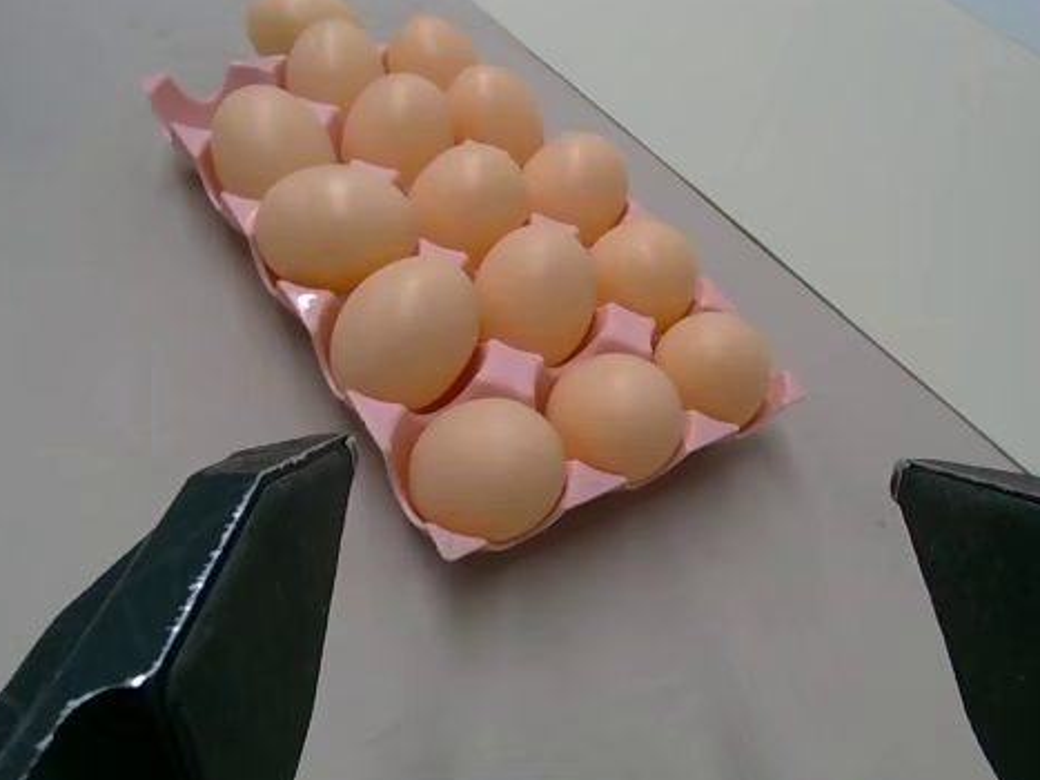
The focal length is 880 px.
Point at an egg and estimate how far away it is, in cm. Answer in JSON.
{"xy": [486, 464], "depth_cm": 22.8}
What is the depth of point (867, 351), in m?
0.358
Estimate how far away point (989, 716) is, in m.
0.083
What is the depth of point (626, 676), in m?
0.235
